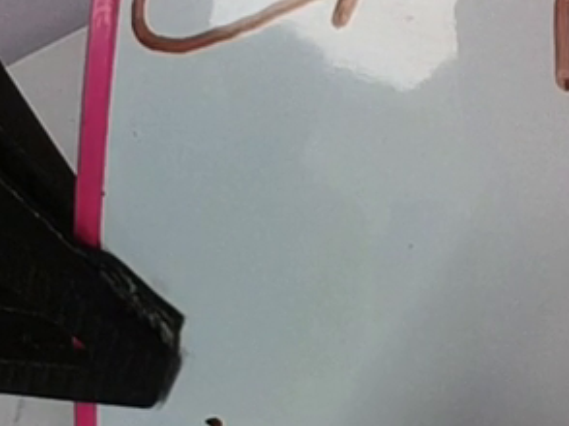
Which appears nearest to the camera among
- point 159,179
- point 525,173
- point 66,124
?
point 525,173

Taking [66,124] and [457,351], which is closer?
[457,351]

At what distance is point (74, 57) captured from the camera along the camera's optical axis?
55.5cm

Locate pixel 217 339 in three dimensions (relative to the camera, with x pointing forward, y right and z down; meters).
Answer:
(0.120, -0.012, 0.023)

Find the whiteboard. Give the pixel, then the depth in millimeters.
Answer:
[523,349], 102 millimeters

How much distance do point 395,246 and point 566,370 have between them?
35 millimetres

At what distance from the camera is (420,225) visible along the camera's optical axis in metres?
0.10

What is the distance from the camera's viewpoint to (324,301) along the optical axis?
0.11 metres

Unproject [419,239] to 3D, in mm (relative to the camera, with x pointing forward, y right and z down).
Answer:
(103, 21, 4)

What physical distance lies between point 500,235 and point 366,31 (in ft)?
0.12

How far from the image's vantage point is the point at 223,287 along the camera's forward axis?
11.7 cm

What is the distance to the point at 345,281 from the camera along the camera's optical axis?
0.11 meters

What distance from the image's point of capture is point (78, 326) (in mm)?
116

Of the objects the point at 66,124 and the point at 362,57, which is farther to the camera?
the point at 66,124

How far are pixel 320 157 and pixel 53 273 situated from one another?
51mm

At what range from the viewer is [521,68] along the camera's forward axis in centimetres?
9.2

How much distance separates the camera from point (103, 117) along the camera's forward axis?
0.12 metres
